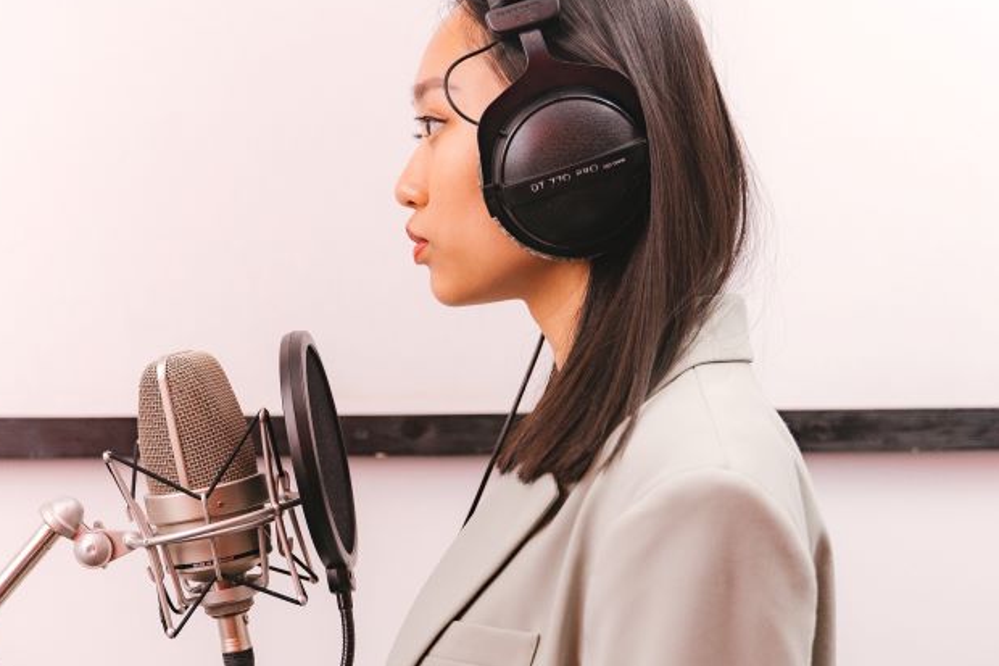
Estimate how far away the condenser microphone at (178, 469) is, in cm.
81.2
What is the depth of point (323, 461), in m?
0.780
